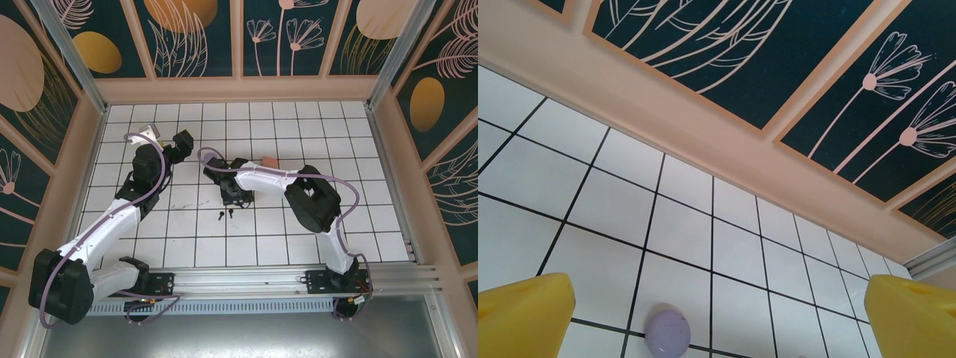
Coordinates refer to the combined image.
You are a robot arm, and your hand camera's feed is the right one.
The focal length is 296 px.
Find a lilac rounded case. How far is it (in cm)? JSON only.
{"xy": [666, 333], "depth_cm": 30.0}
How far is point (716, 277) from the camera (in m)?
0.407
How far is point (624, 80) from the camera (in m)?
0.468
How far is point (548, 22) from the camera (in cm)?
41.3
